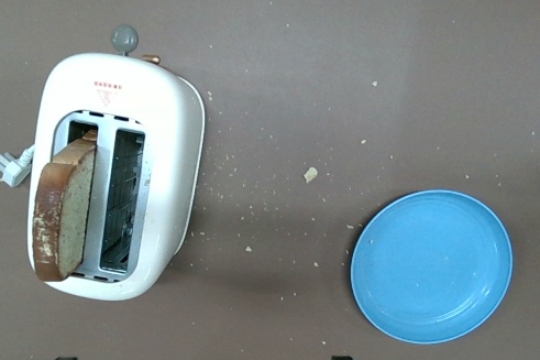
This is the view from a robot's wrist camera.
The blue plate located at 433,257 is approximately 7.7 inches in width.
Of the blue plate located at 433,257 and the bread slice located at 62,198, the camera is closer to the bread slice.
